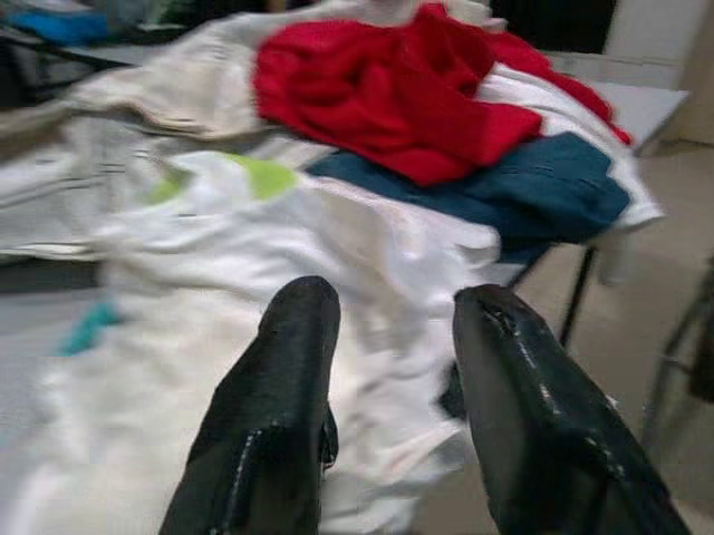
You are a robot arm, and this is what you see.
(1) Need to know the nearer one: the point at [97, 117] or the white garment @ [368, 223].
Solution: the white garment @ [368, 223]
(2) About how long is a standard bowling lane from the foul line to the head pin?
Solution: About 18 metres (60 feet)
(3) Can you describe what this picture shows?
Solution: Two black gripper fingers reach toward a table covered with loosely piled clothes in white, red, dark blue and beige.
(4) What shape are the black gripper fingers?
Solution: Long and tapered, with rounded tips
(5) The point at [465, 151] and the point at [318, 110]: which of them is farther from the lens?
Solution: the point at [318, 110]
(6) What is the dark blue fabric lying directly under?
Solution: The red fabric
